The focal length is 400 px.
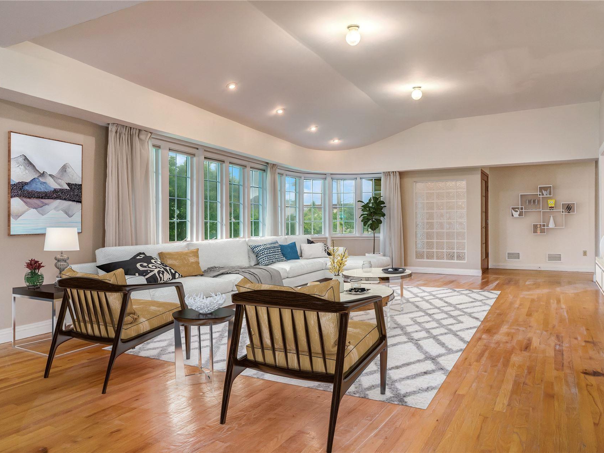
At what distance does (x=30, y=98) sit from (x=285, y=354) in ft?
11.4

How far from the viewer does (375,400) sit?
247 centimetres

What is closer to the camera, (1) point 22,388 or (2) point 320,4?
(1) point 22,388

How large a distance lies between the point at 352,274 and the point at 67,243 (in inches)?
125

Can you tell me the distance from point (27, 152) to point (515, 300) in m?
6.10

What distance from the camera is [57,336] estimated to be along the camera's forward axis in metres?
2.90

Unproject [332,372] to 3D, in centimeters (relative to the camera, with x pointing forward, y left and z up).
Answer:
(204, -16, -75)

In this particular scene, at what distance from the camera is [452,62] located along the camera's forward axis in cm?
490

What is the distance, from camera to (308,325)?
2051 mm

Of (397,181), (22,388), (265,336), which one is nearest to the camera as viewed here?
(265,336)

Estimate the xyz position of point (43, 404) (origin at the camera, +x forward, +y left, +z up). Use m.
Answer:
(2.43, 1.57, -1.08)

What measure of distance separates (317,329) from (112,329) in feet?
4.99

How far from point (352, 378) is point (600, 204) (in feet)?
20.2

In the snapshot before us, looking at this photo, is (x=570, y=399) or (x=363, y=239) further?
(x=363, y=239)

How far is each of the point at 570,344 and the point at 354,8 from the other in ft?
11.8

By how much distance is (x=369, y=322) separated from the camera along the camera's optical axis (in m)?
2.47

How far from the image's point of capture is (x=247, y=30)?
3974mm

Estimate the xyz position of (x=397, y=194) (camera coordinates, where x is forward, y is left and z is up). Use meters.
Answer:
(8.68, -2.08, 0.71)

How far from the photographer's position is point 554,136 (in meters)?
6.95

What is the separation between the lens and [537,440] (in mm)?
1976

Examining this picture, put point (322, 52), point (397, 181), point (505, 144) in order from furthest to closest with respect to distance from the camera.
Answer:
point (397, 181) → point (505, 144) → point (322, 52)

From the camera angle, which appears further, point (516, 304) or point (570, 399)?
point (516, 304)

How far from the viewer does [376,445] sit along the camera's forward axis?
1.95 m
